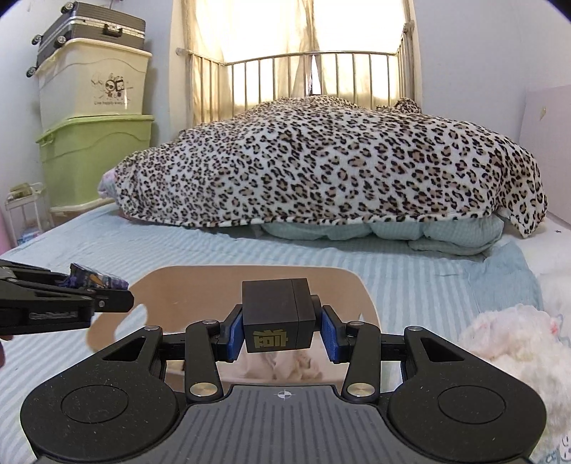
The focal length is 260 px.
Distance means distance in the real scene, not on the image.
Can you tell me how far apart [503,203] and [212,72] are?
6.729 ft

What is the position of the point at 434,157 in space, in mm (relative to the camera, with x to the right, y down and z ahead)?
(354, -220, 528)

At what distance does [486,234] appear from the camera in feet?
1.812

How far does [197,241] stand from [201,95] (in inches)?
57.70

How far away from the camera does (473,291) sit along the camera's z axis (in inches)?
17.85

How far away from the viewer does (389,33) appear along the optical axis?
4.355 feet

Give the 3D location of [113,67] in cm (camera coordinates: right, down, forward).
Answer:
(-91.5, -98.0, 95.2)

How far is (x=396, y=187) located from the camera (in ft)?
1.890

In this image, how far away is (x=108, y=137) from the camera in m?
1.093

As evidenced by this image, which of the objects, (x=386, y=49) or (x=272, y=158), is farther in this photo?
(x=386, y=49)

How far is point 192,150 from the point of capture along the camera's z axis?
2.667 feet

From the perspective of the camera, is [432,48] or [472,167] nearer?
[472,167]

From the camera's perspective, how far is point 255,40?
163.6cm

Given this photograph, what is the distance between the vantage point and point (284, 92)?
1.784 m

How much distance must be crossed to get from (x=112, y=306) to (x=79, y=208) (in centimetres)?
125.6

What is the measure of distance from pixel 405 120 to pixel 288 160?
13.07 inches

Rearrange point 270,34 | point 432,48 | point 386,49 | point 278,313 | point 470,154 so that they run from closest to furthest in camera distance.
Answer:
1. point 278,313
2. point 470,154
3. point 432,48
4. point 386,49
5. point 270,34

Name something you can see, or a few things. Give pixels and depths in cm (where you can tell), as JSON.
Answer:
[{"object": "tray", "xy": [200, 289], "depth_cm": 37.8}, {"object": "fluffy white cloth", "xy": [514, 339]}, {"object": "leopard-print blanket", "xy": [321, 168], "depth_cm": 61.9}, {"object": "gold character", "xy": [271, 340], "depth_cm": 12.3}]
